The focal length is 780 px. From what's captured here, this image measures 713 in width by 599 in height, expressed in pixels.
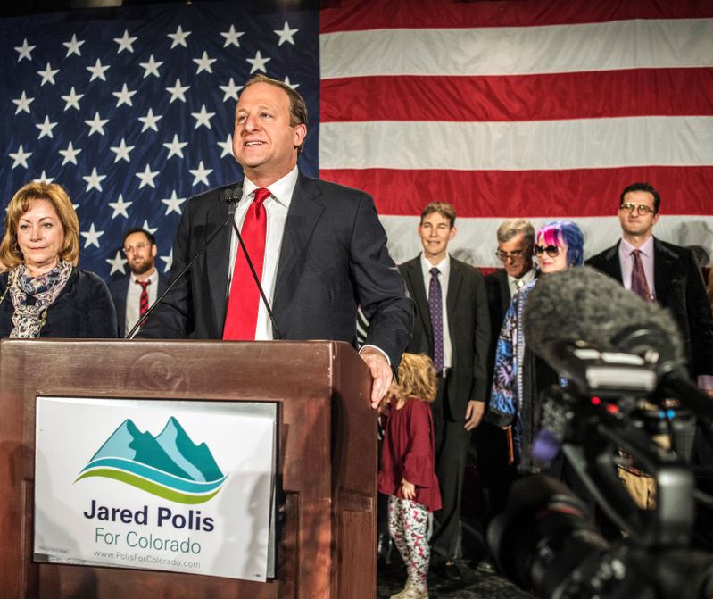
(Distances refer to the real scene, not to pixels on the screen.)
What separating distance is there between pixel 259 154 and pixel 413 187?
3.15 m

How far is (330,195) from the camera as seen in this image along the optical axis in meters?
2.14

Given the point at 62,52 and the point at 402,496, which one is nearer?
the point at 402,496

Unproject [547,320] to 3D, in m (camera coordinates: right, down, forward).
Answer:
(0.22, 0.02, 0.89)

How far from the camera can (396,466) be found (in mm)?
3779

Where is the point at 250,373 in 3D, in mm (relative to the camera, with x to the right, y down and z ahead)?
(-193, 135, 1418)

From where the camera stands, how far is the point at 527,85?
201 inches

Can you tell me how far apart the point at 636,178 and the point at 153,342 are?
4163mm

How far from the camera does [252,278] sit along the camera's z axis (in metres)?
1.99

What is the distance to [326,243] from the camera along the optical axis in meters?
2.06

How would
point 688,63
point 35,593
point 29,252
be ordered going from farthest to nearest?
point 688,63
point 29,252
point 35,593

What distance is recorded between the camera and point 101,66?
5.66 metres

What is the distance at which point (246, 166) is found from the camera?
2.13 meters

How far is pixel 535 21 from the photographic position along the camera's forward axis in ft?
16.7

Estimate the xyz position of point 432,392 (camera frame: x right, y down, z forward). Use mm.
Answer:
(377, 461, 3873)

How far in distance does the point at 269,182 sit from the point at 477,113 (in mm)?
3269

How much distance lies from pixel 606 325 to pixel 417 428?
9.68ft

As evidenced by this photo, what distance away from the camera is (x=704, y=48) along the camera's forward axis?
4.88m

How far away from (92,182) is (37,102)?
2.56ft

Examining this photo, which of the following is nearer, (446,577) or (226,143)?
(446,577)

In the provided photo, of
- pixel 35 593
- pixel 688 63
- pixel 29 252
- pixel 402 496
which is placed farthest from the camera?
pixel 688 63

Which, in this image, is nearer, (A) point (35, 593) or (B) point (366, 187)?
(A) point (35, 593)

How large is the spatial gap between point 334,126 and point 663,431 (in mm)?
4673
